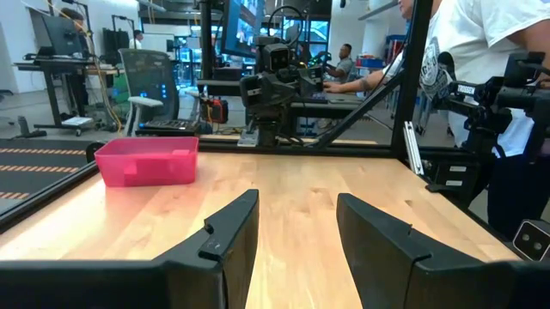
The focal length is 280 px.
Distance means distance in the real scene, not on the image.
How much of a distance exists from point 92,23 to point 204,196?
185.86 inches

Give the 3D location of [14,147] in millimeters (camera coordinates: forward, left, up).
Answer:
(2733, 2611, 97)

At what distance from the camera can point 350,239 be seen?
101 millimetres

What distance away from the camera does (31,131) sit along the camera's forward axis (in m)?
3.17

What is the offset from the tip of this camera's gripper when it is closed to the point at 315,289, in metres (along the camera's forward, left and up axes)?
(0.235, -0.038, -0.146)

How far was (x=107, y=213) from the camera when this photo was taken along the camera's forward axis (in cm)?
48.2

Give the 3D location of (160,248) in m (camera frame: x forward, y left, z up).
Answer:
(0.400, 0.169, -0.132)

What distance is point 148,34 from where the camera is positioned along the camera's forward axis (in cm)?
424.6

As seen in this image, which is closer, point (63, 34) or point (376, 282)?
point (376, 282)

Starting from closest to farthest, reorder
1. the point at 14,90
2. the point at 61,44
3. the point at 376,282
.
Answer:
the point at 376,282 < the point at 61,44 < the point at 14,90

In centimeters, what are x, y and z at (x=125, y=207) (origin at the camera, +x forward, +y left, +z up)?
(50.3, 27.5, -9.2)

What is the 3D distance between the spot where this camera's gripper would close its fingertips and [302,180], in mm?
544

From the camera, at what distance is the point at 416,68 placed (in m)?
0.74

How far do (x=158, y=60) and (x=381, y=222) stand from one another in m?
2.35

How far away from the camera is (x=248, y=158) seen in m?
0.77

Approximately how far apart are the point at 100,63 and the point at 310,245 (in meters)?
4.36

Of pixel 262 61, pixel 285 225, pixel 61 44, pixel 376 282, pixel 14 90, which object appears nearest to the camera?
pixel 376 282

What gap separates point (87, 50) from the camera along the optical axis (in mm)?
3751

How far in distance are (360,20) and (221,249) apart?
5.12 meters

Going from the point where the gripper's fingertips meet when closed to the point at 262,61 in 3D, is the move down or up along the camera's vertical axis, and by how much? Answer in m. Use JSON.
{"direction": "up", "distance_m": 0.232}

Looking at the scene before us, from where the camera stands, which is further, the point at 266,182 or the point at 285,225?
the point at 266,182

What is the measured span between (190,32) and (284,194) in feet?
14.38

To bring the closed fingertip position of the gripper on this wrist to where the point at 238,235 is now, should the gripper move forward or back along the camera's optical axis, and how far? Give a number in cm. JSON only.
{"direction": "back", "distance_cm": 3.9}

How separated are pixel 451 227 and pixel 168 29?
4.75m

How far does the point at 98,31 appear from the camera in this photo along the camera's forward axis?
160.16 inches

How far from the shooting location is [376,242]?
7.9 cm
